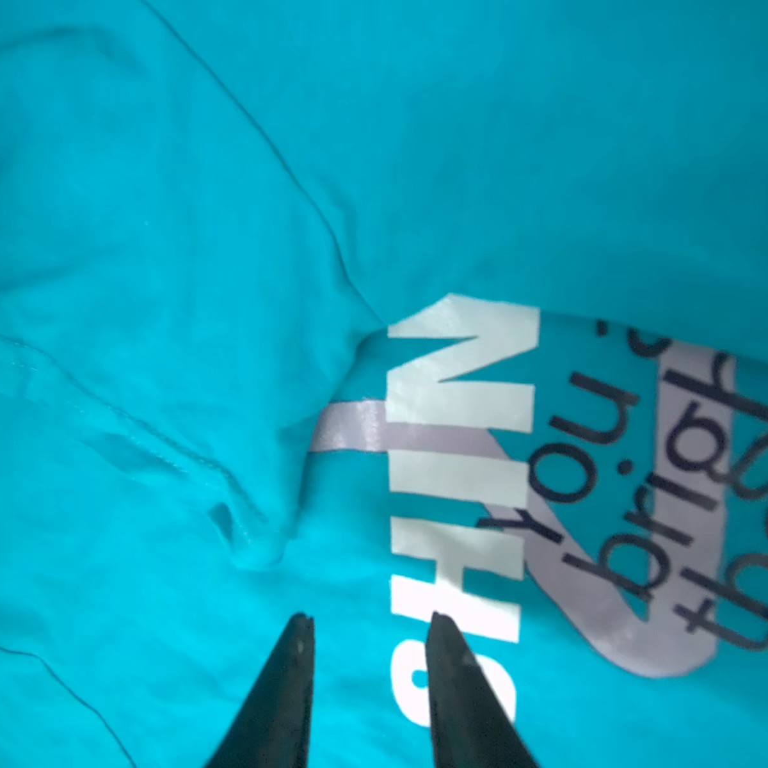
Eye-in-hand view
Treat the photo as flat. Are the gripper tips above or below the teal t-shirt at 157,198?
below

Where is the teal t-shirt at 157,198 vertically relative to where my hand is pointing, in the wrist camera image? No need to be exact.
78 mm up

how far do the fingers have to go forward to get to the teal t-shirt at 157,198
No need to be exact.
51 mm

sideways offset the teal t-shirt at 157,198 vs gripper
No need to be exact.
48 mm to the left

